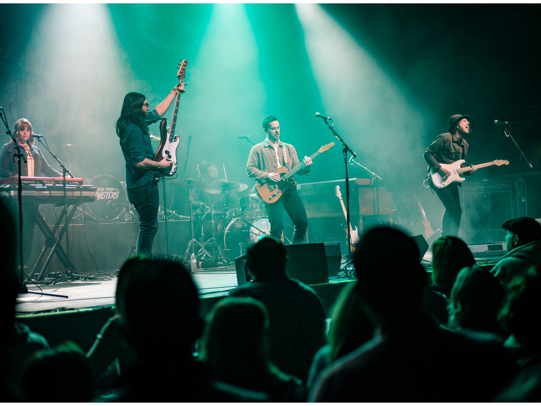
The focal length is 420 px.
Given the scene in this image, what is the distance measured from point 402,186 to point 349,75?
121 inches

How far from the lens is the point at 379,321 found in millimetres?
1003

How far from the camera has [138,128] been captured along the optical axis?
14.9 feet

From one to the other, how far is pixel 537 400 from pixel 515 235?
10.2 feet

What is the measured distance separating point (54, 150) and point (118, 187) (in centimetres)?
152

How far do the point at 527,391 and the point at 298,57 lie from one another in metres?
10.1

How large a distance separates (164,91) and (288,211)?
6.18m

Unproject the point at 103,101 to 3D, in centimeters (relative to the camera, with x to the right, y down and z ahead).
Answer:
(-386, -234, 974)

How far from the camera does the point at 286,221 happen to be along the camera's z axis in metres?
9.34

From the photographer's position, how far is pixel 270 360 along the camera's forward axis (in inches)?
78.7

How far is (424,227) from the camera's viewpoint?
9864mm

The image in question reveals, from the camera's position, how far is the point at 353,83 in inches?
399

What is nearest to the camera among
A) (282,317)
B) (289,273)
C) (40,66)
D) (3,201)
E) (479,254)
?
(282,317)

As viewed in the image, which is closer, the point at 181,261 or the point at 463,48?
the point at 181,261

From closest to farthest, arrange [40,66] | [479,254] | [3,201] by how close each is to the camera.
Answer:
[3,201] → [479,254] → [40,66]

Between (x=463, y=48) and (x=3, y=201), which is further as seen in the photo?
(x=463, y=48)

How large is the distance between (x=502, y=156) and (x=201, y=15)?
793 cm

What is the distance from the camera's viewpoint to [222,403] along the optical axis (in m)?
0.95

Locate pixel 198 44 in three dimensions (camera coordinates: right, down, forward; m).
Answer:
(-1.74, -3.82, 10.14)

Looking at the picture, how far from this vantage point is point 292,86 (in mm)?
10570

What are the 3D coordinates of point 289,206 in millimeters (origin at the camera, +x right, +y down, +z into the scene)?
(279, 47, 6062)

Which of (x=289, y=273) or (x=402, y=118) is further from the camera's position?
(x=402, y=118)

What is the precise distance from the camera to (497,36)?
9346mm
